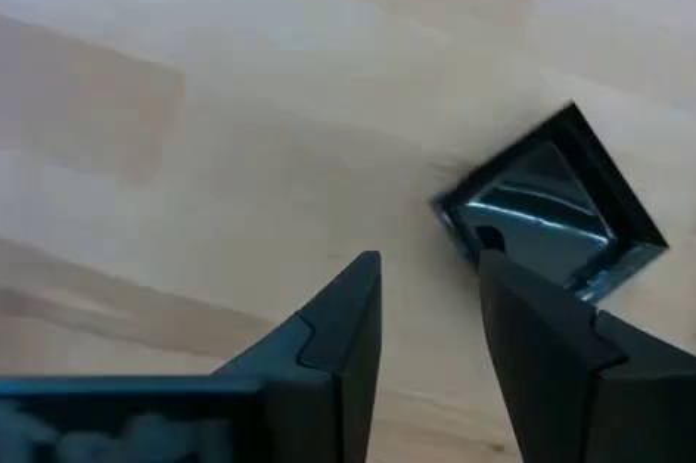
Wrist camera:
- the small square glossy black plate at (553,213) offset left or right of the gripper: right by 4.5 cm
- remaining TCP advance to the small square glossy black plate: 6.1 cm
